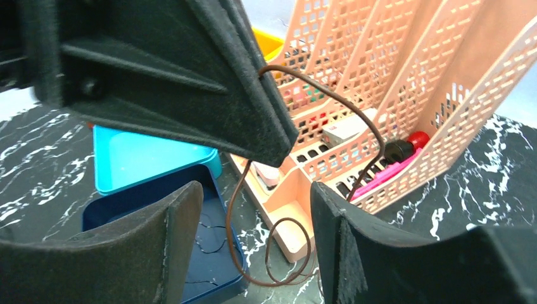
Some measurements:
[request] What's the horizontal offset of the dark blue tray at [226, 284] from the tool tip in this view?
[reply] My estimate is 4.0 centimetres left.
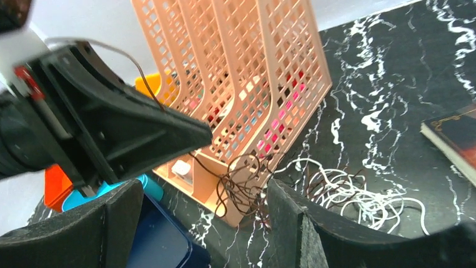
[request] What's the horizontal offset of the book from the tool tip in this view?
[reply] My estimate is 30.9 centimetres right.
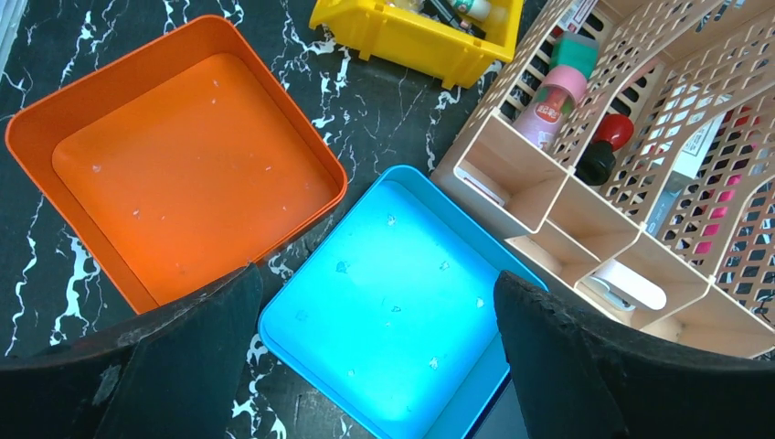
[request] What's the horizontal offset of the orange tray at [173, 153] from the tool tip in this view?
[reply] My estimate is 17.9 centimetres left.
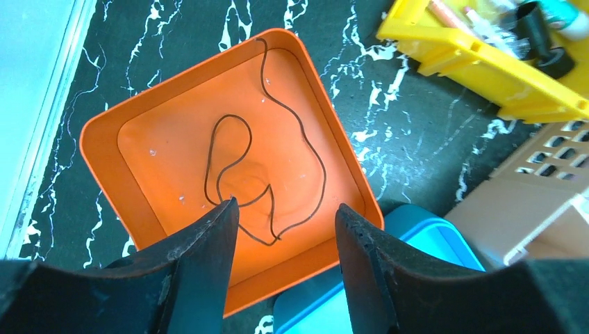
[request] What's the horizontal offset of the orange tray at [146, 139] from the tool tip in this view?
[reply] My estimate is 12.8 centimetres left.
